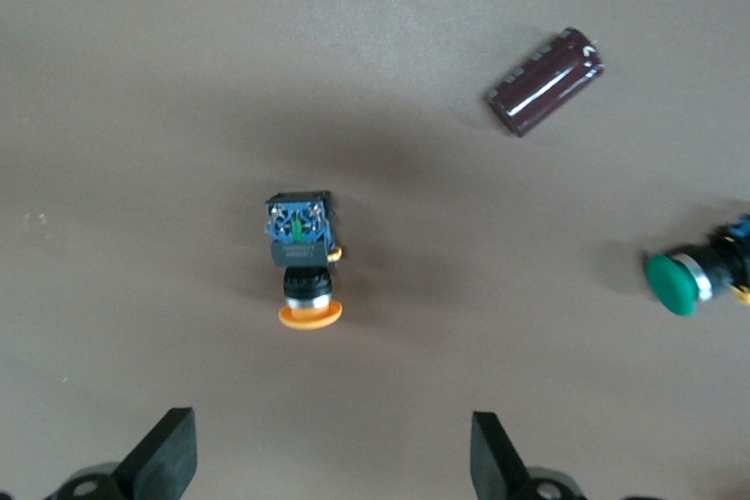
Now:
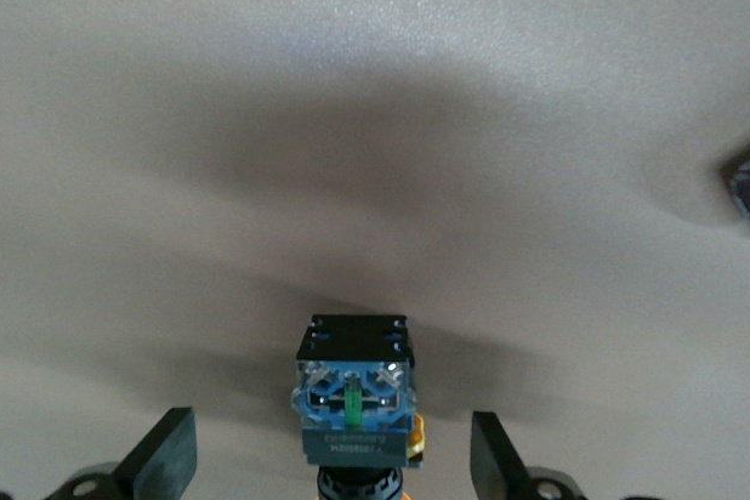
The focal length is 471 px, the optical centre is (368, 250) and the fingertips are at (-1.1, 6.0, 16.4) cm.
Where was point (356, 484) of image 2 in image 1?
[301, 277]
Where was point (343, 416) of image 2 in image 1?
[291, 236]
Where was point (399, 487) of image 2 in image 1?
[328, 285]
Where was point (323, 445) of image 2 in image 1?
[282, 254]
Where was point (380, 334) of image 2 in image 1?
[312, 195]
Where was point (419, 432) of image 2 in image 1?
[336, 251]
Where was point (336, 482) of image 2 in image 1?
[291, 278]
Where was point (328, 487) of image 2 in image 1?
[287, 283]
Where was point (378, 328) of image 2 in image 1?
[311, 193]
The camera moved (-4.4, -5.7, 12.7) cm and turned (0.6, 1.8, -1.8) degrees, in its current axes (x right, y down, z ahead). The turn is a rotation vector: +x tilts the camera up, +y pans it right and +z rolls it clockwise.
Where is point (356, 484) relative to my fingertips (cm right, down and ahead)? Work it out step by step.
Match in image 1: (301, 277)
Lens distortion: small
Corrected for the turn = (301, 277) rotated by (-0.6, -1.8, 1.8) degrees = (285, 280)
Disparity in y = 280 - 484 = -204 px
Pixels from centre = 280 - 250 = 30 px
Depth = (focal length · move down - pixels from centre · move ahead) / disparity = (471 · (-5.7) - 30 · 12.7) / (-204) = (-2684.7 - 381) / (-204) = -3065.7 / (-204) = 15.0 cm
Right of the camera = (x - centre x) · depth / focal length = (356 - 368) · 15.0 / 471 = -0.4 cm
Down from the camera = (y - centre y) · depth / focal length = (484 - 250) · 15.0 / 471 = 7.5 cm
From the fingertips = (right, down, depth) - fingertips = (-0.4, 7.5, 15.0) - (-1.1, 6.0, 16.4) = (0.7, 1.5, -1.4) cm
Would the fingertips close on that exact spot? maybe
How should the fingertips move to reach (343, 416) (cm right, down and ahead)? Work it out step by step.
Match in image 1: (291, 236)
Lens distortion: small
Corrected for the turn = (291, 236) rotated by (-0.6, -1.8, 1.8) degrees = (276, 238)
Disparity in y = 238 - 416 = -178 px
Pixels from centre = 238 - 250 = -12 px
Depth = (focal length · move down - pixels from centre · move ahead) / disparity = (471 · (-5.7) - (-12) · 12.7) / (-178) = (-2684.7 - (-152.4)) / (-178) = -2532.3 / (-178) = 14.2 cm
Right of the camera = (x - centre x) · depth / focal length = (343 - 368) · 14.2 / 471 = -0.8 cm
Down from the camera = (y - centre y) · depth / focal length = (416 - 250) · 14.2 / 471 = 5.0 cm
From the fingertips = (right, down, depth) - fingertips = (-0.8, 5.0, 14.2) - (-1.1, 6.0, 16.4) = (0.3, -1.0, -2.2) cm
Would the fingertips close on that exact spot? maybe
